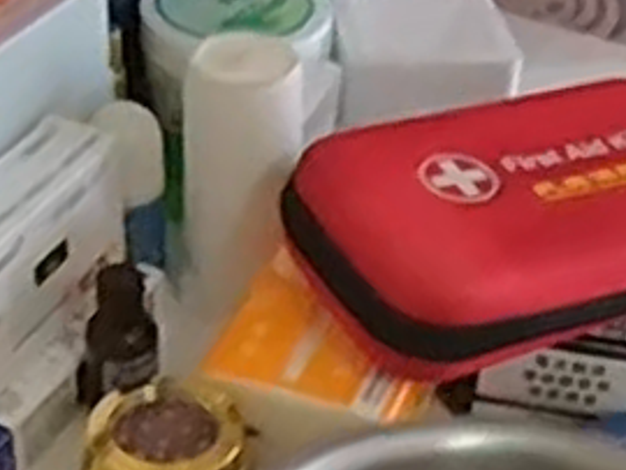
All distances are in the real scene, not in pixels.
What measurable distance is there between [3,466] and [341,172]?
18.4cm

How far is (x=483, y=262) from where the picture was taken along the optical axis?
1.836 ft

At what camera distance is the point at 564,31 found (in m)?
0.928

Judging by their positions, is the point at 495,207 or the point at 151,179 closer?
the point at 495,207

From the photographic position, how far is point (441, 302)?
55.1 centimetres

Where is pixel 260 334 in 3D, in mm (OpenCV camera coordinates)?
(-22, 43, 602)

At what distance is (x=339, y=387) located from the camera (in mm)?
574

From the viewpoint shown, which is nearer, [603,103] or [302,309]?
[302,309]

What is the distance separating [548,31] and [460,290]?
41.9 cm

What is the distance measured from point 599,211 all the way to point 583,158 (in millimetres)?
34

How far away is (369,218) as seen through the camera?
573mm

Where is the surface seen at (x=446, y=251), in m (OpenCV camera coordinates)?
(0.053, 0.006, 0.560)

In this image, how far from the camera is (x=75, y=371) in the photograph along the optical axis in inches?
24.45

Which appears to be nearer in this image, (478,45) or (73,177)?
(73,177)

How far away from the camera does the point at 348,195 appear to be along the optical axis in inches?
22.91

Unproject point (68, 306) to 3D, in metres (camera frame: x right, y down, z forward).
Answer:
(-0.107, 0.032, 0.625)

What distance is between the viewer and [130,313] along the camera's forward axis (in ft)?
1.935

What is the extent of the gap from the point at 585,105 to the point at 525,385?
0.459 ft

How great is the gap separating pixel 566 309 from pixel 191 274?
0.208 metres

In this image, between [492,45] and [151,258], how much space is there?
201 millimetres

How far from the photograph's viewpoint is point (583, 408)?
608mm
